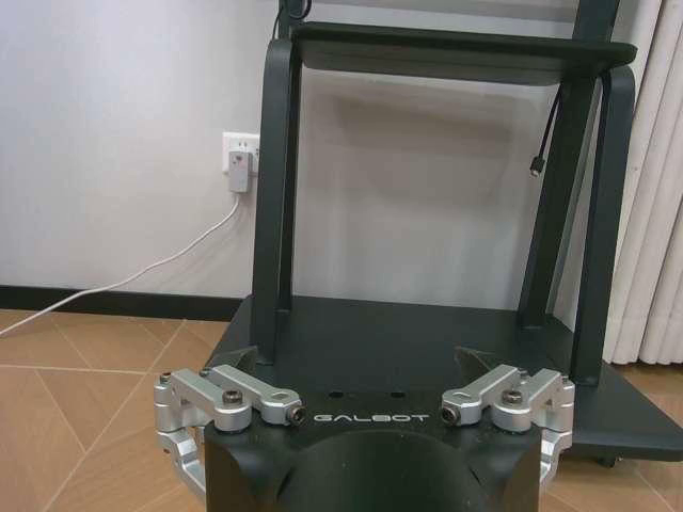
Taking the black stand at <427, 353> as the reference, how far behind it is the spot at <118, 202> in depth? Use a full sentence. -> The front-to-back separation from the black stand at <427, 353> back to the spot at <118, 202> is 16.5 cm.
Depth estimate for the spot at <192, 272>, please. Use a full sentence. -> From the lens, the spot at <192, 272> is about 96.3 cm away.
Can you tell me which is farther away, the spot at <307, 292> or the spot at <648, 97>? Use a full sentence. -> From the camera's viewpoint, the farther of the spot at <307, 292> and the spot at <648, 97> is the spot at <307, 292>.
